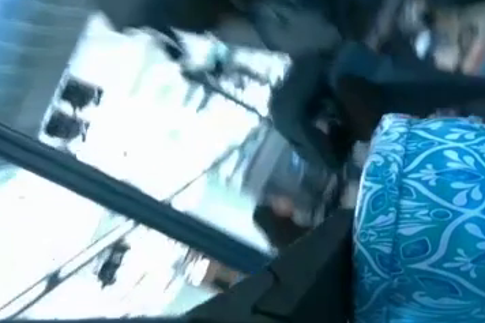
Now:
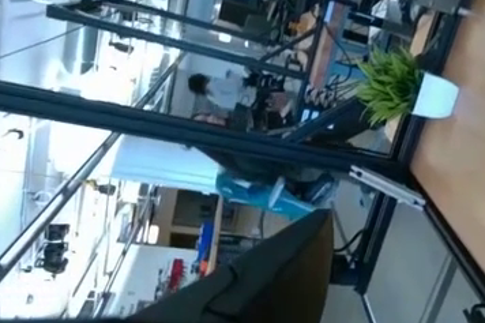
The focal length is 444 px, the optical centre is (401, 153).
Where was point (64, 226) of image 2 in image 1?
[127, 249]
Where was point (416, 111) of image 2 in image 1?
out of view
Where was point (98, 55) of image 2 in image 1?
[212, 104]
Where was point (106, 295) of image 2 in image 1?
out of view
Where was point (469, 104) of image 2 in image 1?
out of view
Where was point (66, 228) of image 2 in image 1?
[128, 251]
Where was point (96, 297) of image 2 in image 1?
out of view
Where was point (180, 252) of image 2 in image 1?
hidden
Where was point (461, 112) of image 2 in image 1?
out of view
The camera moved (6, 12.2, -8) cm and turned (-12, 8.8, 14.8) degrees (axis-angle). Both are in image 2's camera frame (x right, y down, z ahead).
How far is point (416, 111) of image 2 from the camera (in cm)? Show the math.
Match in image 1: out of view, so can't triangulate
Estimated depth ≈ 69.2 cm
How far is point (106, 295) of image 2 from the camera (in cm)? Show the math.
Match in image 1: out of view, so can't triangulate
Estimated depth ≈ 434.2 cm
